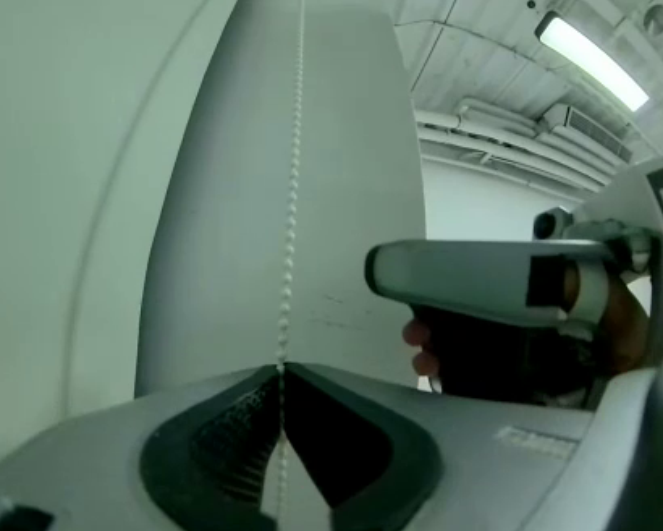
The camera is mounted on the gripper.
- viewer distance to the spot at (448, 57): 128 centimetres
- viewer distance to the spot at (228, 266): 17 centimetres
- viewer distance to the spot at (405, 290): 10 centimetres
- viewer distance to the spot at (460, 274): 9 centimetres
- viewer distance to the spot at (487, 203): 195 centimetres
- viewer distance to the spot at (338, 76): 22 centimetres
